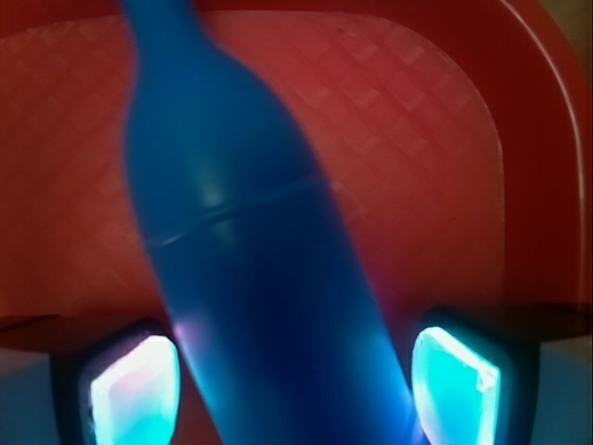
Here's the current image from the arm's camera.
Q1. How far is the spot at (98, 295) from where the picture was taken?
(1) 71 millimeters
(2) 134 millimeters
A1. 1

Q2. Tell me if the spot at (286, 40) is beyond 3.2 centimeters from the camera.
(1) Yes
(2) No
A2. 1

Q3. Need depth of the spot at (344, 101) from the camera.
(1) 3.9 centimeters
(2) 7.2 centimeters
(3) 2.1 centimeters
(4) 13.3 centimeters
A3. 2

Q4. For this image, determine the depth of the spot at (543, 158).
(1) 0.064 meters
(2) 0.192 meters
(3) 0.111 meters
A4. 1

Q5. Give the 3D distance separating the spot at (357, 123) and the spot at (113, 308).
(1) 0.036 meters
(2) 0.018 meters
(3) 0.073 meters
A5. 3

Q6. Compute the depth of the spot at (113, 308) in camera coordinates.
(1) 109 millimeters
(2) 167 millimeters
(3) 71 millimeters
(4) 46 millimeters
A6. 3

